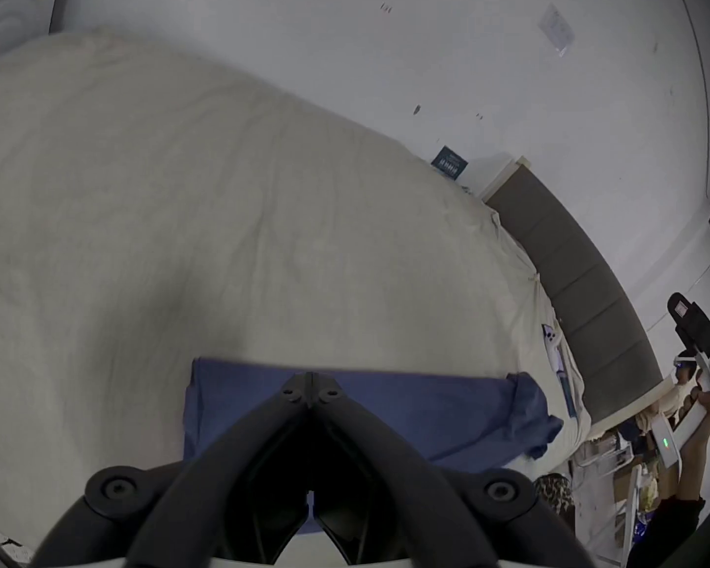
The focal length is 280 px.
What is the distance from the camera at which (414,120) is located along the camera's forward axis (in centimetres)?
102.8

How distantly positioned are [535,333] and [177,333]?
859 mm

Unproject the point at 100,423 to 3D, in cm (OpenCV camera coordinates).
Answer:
(-18.2, 11.4, 13.2)

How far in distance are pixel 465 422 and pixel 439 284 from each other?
0.266 metres

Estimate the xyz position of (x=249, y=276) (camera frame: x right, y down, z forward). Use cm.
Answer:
(-11.5, -0.7, 29.1)

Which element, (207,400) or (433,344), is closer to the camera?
(207,400)

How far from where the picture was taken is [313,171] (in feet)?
1.644

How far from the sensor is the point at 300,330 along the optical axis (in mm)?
295

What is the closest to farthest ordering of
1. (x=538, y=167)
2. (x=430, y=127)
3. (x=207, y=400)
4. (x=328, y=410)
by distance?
(x=328, y=410) < (x=207, y=400) < (x=430, y=127) < (x=538, y=167)

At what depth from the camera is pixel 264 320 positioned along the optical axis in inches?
10.79

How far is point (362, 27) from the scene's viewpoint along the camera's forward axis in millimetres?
702

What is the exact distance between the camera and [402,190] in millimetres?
716

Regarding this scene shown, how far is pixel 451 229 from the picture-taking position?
0.755 metres

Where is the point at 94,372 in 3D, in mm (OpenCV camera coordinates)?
(-199, 78, 146)

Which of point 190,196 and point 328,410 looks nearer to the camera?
point 328,410

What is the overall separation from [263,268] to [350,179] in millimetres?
353

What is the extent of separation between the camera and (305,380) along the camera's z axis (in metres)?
0.105

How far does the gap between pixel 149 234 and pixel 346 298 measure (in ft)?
0.825

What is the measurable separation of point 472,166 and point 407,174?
2.082ft

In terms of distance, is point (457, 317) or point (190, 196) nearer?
point (190, 196)

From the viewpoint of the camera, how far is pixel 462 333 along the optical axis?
0.492 metres

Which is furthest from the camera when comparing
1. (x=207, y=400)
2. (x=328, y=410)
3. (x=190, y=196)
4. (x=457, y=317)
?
(x=457, y=317)

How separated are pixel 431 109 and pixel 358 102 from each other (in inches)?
12.53
